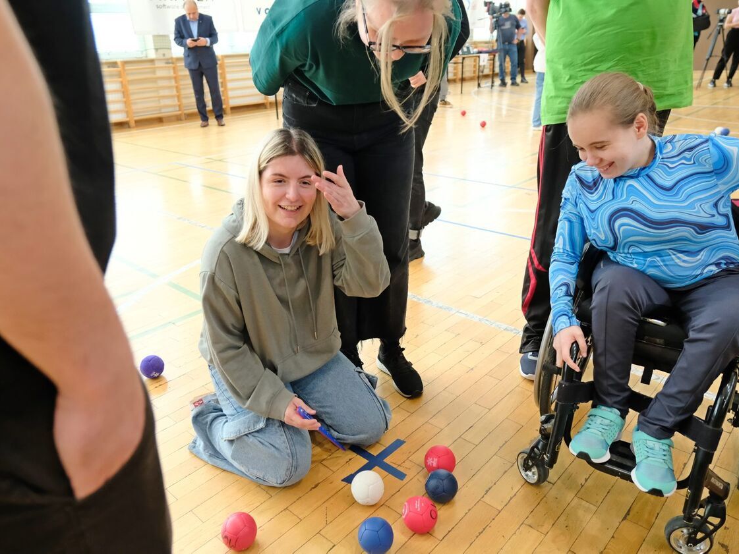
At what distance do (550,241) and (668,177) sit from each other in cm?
53

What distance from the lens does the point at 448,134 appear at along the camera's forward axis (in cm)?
727

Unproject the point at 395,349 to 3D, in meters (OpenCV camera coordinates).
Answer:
(0.09, 0.26, 2.11)

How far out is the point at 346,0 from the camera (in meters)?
1.50

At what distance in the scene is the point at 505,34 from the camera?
11566 mm

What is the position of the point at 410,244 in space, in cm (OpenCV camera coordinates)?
(23, -18, 333)

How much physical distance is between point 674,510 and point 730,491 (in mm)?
190

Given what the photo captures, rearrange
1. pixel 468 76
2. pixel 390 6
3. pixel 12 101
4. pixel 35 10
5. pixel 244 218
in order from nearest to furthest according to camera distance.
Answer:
pixel 12 101 → pixel 35 10 → pixel 390 6 → pixel 244 218 → pixel 468 76

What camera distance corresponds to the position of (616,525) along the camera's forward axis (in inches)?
60.3

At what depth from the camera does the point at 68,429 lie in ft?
1.24

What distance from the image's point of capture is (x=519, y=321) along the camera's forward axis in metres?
2.61

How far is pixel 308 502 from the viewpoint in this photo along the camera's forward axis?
162 centimetres

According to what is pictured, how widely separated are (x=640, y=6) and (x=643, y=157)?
46 cm

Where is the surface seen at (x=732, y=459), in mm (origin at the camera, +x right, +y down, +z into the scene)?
(1074, 542, 1763)

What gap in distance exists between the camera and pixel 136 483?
43cm

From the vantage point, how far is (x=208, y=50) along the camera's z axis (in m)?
7.88

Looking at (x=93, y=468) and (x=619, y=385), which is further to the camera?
(x=619, y=385)

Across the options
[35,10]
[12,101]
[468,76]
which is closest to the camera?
[12,101]

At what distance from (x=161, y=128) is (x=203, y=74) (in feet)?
3.50

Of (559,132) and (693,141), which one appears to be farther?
(559,132)

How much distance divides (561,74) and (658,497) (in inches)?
49.4

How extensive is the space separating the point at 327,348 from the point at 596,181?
0.93 metres

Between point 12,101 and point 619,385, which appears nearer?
point 12,101
